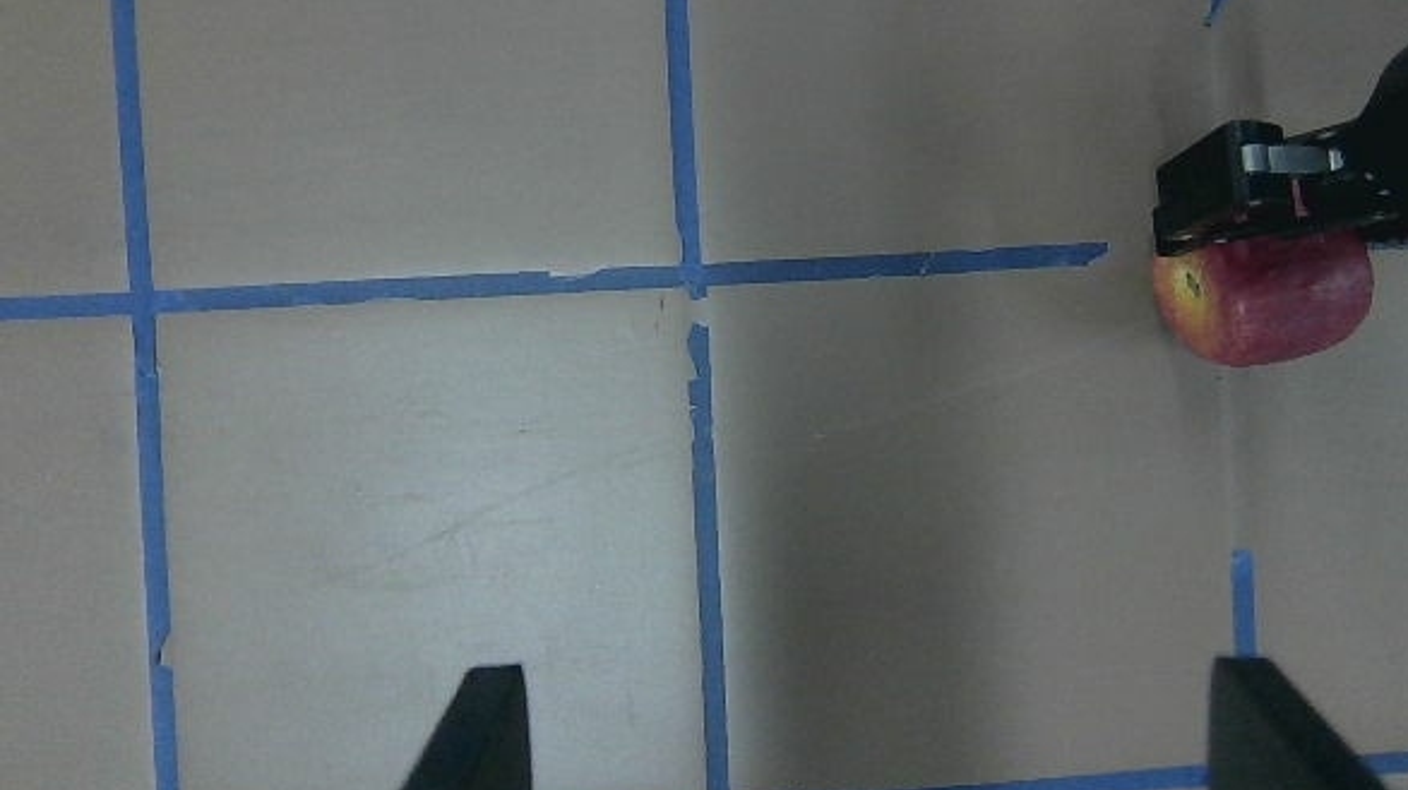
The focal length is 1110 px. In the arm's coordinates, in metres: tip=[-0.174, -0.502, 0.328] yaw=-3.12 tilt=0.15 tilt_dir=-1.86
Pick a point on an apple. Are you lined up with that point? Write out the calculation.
Apple: pixel (1262, 298)
Spot straight below the gripper: (776, 438)
Offset right in the image ≈ 0.189 m
Offset up in the image ≈ 0.057 m
Image right, in the arm's axes = (cos(yaw), sin(yaw)) = (cos(-3.12), sin(-3.12)) = (-1.000, -0.022)
Image up, in the arm's axes = (-sin(yaw), cos(yaw)) = (0.022, -1.000)
Move = offset right * image right + offset up * image up = 0.189 * (-1.000, -0.022) + 0.057 * (0.022, -1.000) = (-0.188, -0.061) m
Target = tip + move = (-0.174, -0.502) + (-0.188, -0.061) = (-0.362, -0.563) m
Distance to move = sqrt((-0.188)^2 + (-0.061)^2) = 0.198 m
Lined up (within 0.02 m)? 0.198 >= 0.02, so no
